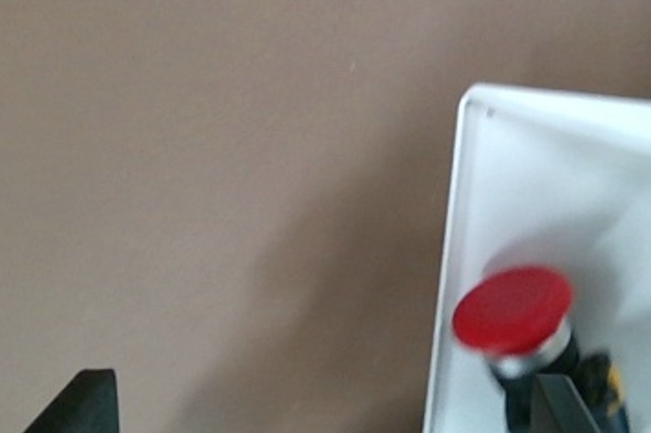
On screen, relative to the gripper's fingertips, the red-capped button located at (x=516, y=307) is higher.
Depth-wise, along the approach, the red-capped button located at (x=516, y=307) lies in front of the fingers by 5 cm.
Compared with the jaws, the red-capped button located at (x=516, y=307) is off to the right.
